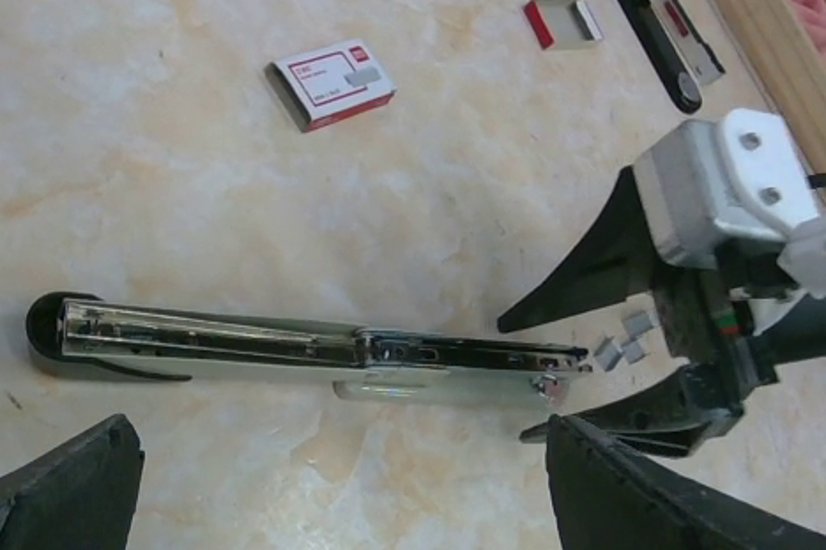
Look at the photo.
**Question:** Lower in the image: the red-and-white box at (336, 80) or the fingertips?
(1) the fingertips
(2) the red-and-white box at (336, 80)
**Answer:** 1

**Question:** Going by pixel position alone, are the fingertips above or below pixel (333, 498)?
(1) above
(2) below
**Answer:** 1

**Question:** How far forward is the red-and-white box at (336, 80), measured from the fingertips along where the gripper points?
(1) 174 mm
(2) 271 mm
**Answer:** 2

